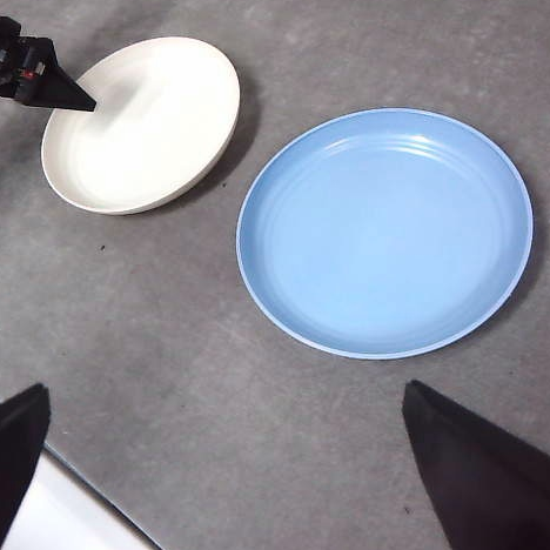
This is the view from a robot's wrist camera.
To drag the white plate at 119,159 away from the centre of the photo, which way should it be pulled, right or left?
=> left
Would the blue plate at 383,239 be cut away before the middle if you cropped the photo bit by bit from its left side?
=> no
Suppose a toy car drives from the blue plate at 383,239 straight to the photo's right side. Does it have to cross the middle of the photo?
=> no
